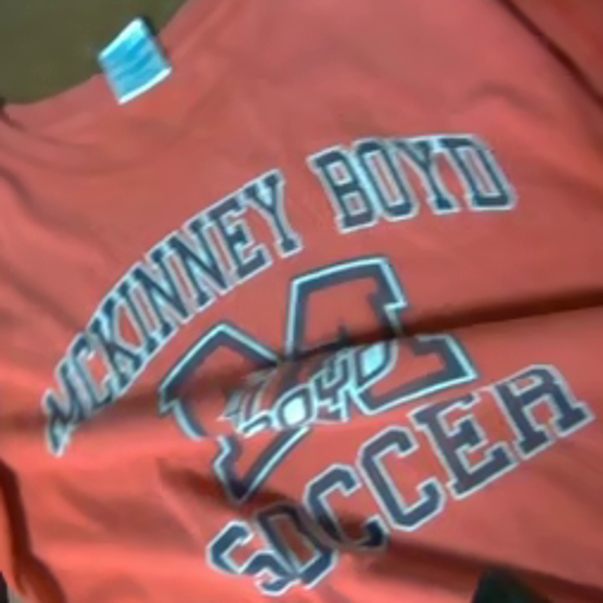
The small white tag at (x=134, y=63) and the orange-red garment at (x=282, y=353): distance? approximately 7.3 inches
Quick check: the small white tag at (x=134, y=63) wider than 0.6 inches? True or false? true
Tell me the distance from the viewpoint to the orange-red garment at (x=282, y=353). approximately 16.2 inches
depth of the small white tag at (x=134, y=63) approximately 17.2 inches
